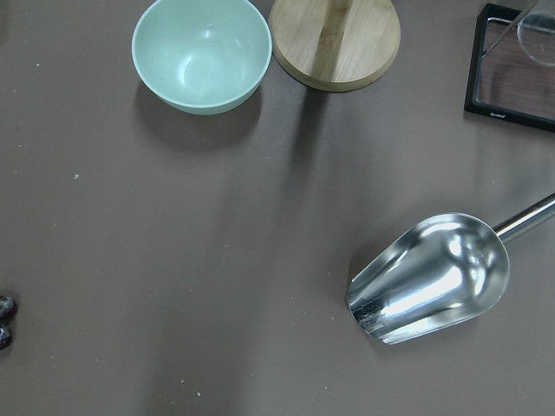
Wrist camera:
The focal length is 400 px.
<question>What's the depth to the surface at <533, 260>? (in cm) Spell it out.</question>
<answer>forty-one centimetres</answer>
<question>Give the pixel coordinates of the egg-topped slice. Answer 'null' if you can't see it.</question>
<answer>null</answer>
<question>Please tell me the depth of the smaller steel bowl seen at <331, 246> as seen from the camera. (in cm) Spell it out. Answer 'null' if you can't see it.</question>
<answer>null</answer>
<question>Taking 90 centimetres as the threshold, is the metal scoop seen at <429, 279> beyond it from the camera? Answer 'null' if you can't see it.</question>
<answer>no</answer>
